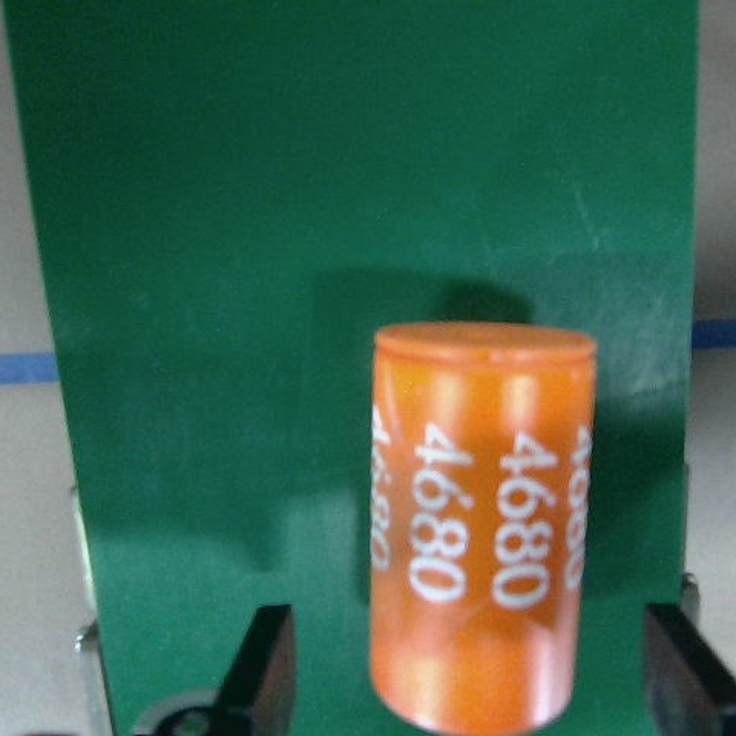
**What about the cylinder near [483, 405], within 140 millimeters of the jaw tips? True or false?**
true

